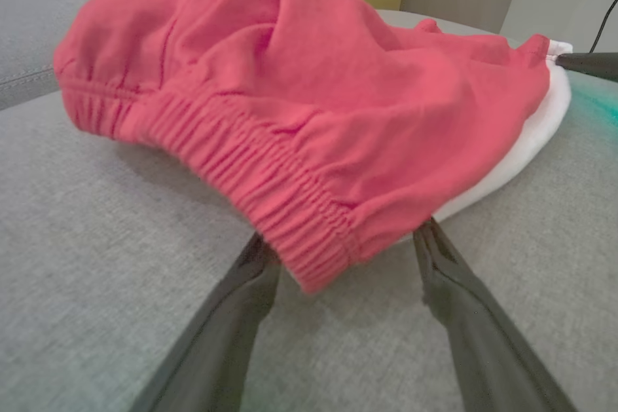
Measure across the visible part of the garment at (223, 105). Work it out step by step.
Actual size ≈ 18.6 cm
Opposite edges: (54, 57), (502, 185)
Size in pixels = √((502 - 54)² + (185 - 57)²) = 466 px
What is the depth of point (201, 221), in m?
0.12
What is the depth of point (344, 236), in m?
0.09
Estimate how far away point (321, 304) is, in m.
0.10
